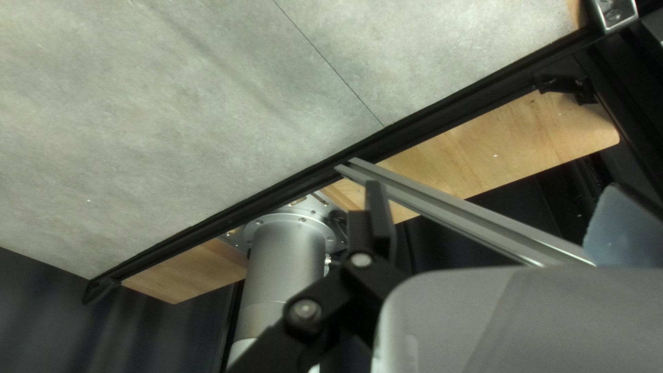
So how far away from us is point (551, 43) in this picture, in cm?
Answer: 27.8 centimeters
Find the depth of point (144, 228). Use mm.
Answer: 510 millimeters
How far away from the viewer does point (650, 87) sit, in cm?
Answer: 22.9 centimeters
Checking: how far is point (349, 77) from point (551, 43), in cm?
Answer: 15.3 centimeters
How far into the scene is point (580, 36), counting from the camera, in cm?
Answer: 26.6 centimeters
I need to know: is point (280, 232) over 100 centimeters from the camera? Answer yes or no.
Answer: No
